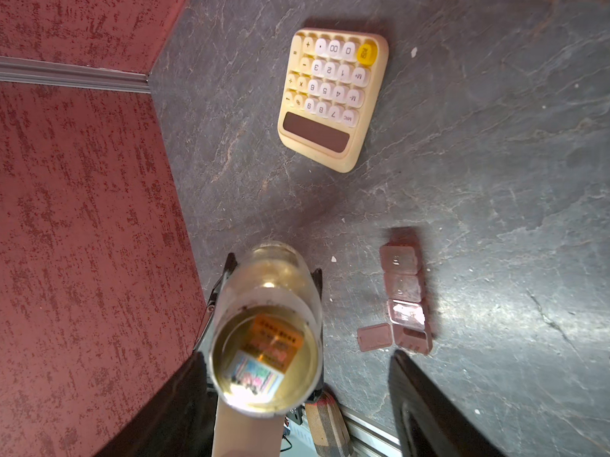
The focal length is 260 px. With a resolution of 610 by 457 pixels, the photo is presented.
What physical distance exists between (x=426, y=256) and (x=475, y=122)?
0.126 m

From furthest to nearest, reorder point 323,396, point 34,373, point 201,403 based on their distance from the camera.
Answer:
point 34,373 → point 323,396 → point 201,403

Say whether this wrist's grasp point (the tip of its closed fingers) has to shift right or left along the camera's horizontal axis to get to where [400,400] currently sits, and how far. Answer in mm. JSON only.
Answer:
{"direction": "right", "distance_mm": 33}

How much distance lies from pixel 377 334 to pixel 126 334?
66.1 cm

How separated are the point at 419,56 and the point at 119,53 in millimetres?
698

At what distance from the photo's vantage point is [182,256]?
0.763m

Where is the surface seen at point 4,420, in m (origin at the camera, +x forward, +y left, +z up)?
(0.498, 0.604, -0.361)

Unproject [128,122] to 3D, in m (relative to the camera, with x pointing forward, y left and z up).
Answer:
(0.685, 0.490, 0.276)

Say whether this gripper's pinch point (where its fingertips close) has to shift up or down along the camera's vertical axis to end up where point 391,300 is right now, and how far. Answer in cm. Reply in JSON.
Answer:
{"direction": "down", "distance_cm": 2.7}

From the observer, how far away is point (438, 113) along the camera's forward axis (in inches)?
9.47

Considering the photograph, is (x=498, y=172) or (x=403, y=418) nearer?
(x=403, y=418)

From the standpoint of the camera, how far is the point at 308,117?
317 millimetres

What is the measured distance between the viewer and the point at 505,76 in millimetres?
204

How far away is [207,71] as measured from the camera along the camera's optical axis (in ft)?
1.545

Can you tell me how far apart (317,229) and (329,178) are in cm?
7.4

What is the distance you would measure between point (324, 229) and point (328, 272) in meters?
0.063

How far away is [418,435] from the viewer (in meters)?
0.069

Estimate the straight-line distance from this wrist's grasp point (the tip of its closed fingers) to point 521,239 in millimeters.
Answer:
229

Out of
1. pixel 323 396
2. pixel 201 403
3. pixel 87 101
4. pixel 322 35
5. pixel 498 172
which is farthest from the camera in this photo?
pixel 87 101

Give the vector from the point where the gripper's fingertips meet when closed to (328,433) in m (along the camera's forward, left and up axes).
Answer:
(0.323, -0.041, -0.258)

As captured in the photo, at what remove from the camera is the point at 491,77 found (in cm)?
21.0

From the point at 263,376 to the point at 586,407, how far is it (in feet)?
0.961

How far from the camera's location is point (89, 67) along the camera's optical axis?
0.606m

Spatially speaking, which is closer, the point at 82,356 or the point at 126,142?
the point at 82,356

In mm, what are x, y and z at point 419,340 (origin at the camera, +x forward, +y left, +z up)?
(286, -123, -113)

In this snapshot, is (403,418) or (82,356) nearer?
(403,418)

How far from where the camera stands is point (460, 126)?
0.761 feet
